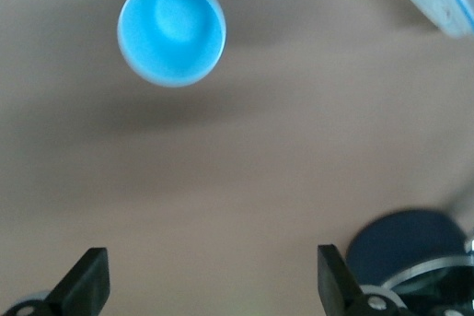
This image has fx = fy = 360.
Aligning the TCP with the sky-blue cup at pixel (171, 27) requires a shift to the left.
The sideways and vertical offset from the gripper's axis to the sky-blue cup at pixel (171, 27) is 4.9 centimeters to the left and 12.6 centimeters up.
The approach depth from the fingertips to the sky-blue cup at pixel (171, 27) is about 18.2 centimeters.
